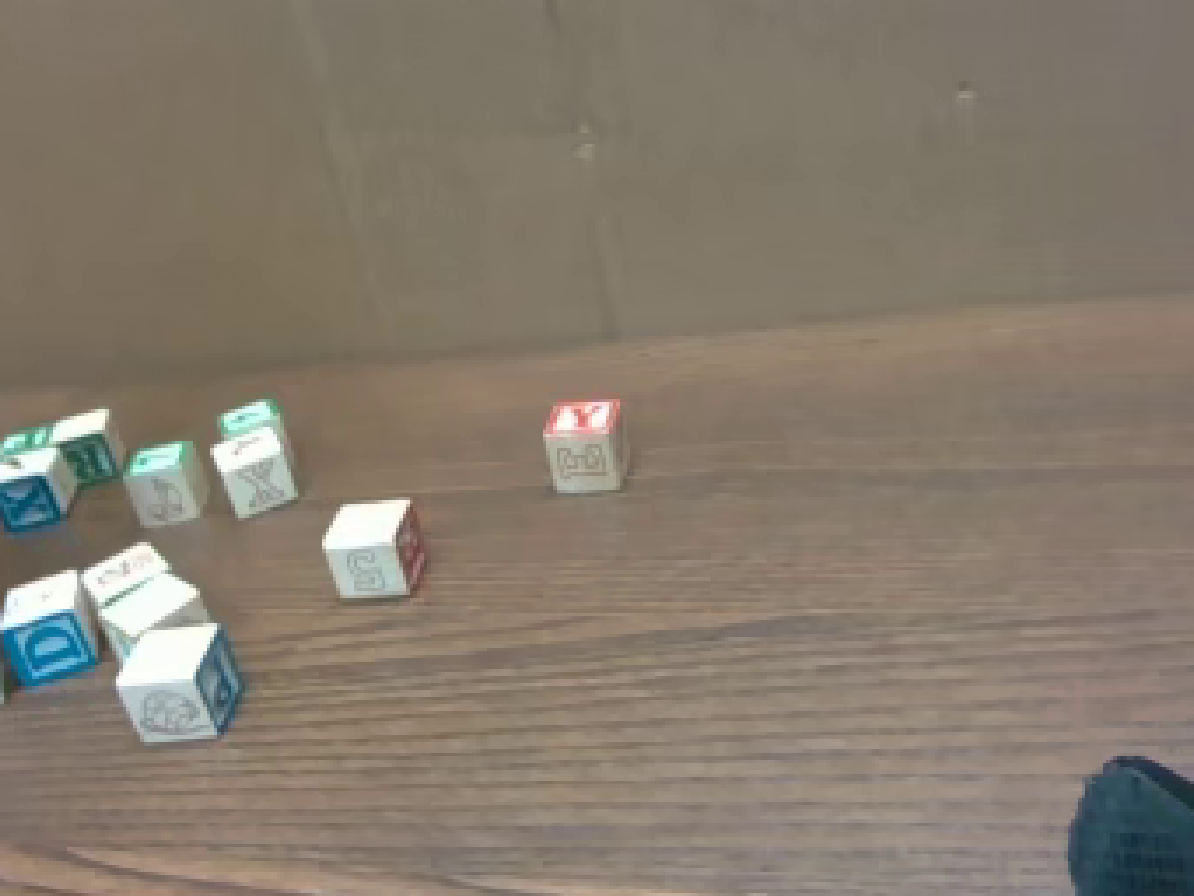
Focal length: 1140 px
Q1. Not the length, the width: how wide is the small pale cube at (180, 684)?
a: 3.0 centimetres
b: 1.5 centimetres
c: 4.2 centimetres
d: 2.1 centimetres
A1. c

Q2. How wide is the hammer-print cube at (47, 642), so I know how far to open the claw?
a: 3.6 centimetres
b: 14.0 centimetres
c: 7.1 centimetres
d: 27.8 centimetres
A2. a

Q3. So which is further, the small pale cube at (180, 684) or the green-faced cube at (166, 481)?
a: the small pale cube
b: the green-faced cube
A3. b

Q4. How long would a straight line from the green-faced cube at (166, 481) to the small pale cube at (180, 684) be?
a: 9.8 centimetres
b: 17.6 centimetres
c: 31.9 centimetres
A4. b

